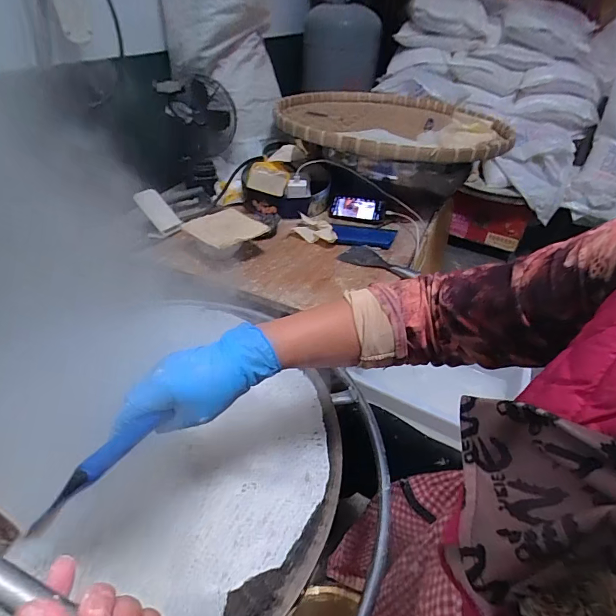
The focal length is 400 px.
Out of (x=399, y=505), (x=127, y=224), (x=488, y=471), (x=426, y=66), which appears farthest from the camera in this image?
(x=426, y=66)

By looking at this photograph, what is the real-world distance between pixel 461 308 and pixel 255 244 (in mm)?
687

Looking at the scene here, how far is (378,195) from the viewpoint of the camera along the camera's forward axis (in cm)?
111.8

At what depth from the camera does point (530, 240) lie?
1887 millimetres

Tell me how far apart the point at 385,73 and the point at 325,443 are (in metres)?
1.740

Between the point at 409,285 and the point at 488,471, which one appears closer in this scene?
the point at 488,471

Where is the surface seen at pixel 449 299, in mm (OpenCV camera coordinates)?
(134, -8, 375)

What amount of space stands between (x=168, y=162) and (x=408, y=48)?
116.0 cm

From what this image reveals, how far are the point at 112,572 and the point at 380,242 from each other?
0.850 metres

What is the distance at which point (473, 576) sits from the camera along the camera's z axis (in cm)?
22.0

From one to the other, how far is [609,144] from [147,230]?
178.2 centimetres

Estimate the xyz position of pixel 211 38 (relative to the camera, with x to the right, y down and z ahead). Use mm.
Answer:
(-276, -770, 1135)

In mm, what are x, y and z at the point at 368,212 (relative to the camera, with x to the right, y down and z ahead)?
(169, -268, 1111)

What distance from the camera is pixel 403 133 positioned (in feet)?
4.266

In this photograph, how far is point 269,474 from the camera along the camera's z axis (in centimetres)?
50.2

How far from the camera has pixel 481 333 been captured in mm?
353

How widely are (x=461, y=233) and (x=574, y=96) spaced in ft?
2.289

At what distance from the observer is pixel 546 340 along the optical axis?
0.305 meters

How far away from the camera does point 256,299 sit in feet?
2.716

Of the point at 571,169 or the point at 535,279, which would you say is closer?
the point at 535,279

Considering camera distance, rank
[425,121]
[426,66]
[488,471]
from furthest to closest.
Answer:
[426,66]
[425,121]
[488,471]

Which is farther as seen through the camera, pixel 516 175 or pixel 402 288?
pixel 516 175

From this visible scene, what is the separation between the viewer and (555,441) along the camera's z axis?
0.209 meters
